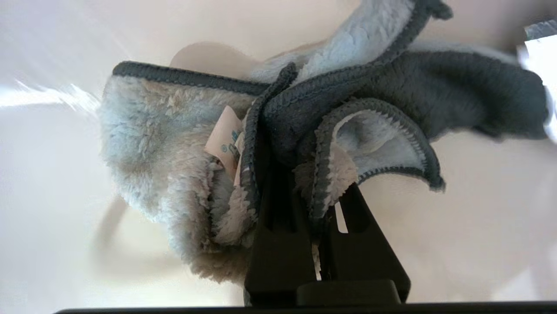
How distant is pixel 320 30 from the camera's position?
0.141 meters

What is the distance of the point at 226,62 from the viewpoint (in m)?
0.151

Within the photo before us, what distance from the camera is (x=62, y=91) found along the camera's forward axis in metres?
0.147

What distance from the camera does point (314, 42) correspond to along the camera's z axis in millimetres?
144

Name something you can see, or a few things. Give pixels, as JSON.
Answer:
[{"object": "towel", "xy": [165, 143]}]

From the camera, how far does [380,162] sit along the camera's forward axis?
0.138 metres
